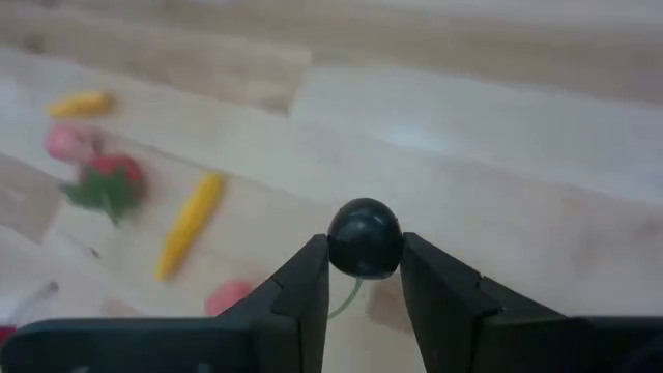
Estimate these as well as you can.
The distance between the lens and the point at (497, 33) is eighteen centimetres.
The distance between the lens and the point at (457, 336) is seven centimetres.
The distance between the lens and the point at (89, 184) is nineteen centimetres.
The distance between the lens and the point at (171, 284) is twenty centimetres.
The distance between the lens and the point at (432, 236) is sixteen centimetres.
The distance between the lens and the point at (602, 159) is fifteen centimetres.
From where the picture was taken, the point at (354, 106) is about nineteen centimetres away.
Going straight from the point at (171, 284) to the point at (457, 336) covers eighteen centimetres.
